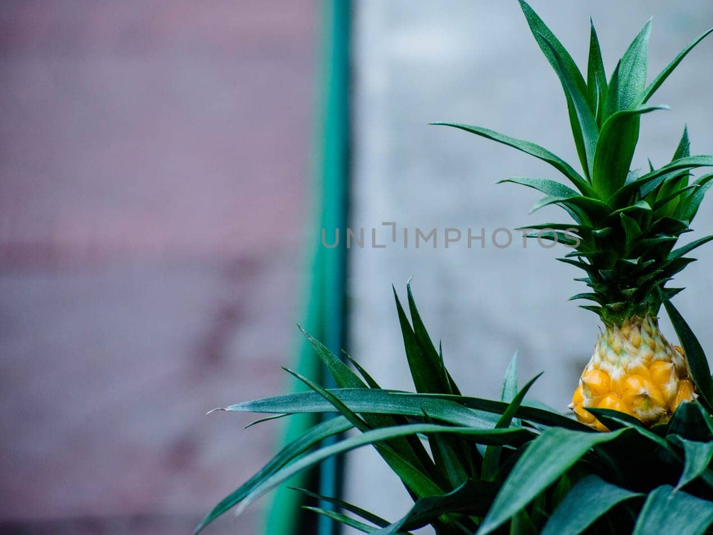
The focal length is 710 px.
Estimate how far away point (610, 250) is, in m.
0.536
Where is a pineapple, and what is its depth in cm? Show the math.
Pixel: (620, 226)
Edges: (592, 25), (645, 424)
Span in the image = sqrt((645 - 592)**2 + (424 - 25)**2) = 403 px
Physical span ~ 30.3 cm
Depth = focal length * physical span / span in the image = 710 * 30.3 / 403 = 53.4 cm
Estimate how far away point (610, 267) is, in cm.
54.1
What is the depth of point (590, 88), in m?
0.554
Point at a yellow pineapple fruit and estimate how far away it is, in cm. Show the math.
Pixel: (633, 374)
Edges: (574, 395), (685, 357)
Span in the image = sqrt((685 - 574)**2 + (395 - 357)**2) = 117 px
Physical span ~ 8.8 cm
Depth = focal length * physical span / span in the image = 710 * 8.8 / 117 = 53.4 cm
